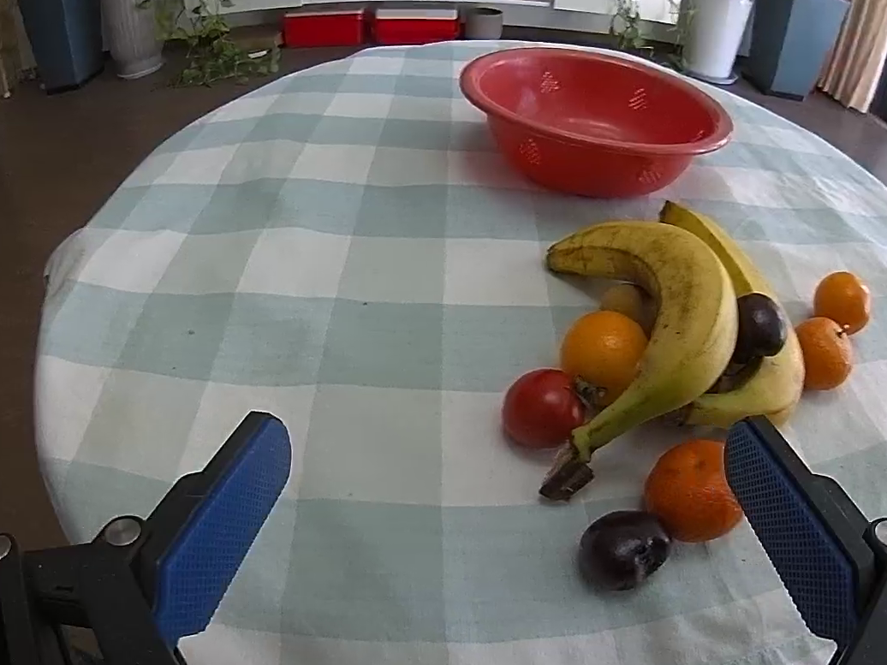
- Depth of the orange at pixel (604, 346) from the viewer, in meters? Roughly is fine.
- 0.21 meters
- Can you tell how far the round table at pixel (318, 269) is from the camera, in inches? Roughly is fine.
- 11 inches
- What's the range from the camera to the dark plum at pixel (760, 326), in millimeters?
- 199 millimeters
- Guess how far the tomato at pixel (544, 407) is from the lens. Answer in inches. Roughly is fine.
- 8 inches
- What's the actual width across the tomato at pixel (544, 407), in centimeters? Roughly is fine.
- 3 centimeters
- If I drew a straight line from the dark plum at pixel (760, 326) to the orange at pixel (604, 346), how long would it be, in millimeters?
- 66 millimeters
